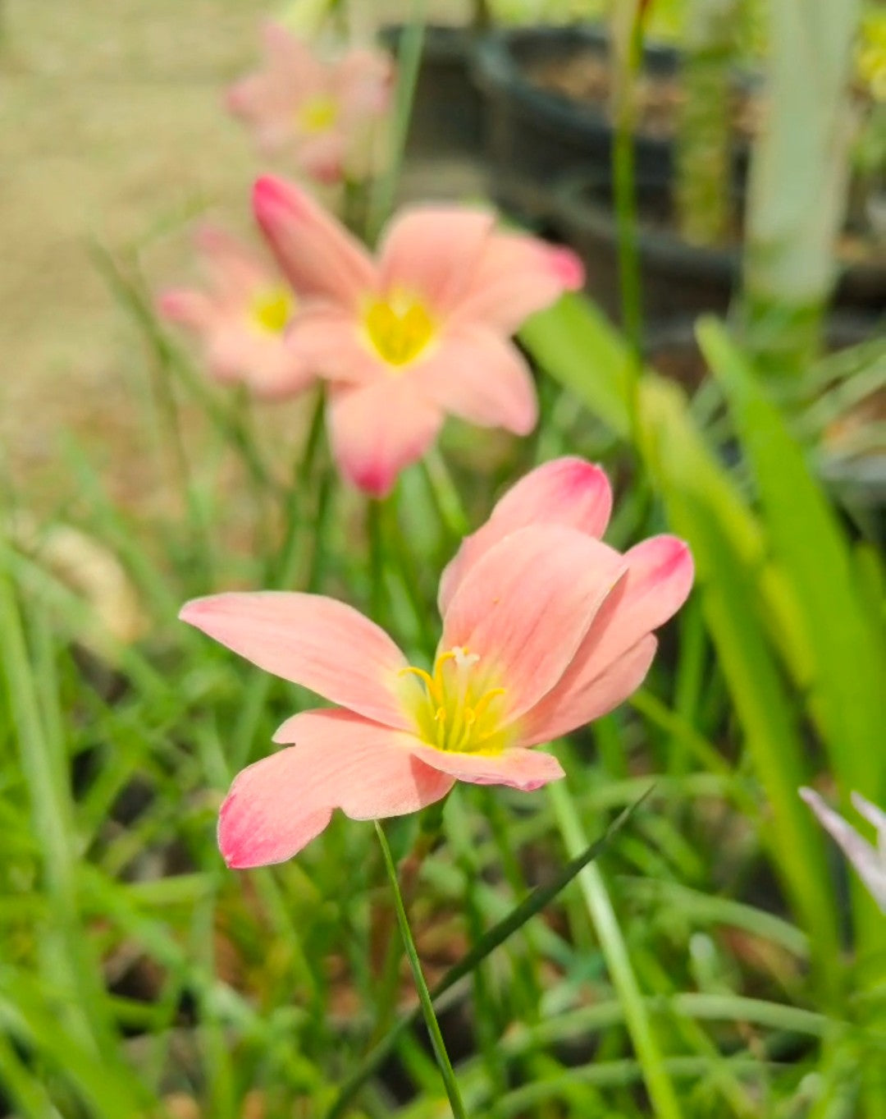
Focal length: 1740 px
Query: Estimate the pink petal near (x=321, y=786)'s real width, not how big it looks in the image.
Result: around 1.3 centimetres
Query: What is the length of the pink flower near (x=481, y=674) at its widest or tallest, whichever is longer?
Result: around 6.5 centimetres
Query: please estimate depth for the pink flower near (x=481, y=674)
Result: around 21.8 centimetres
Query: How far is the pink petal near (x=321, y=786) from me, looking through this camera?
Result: around 20.5 centimetres
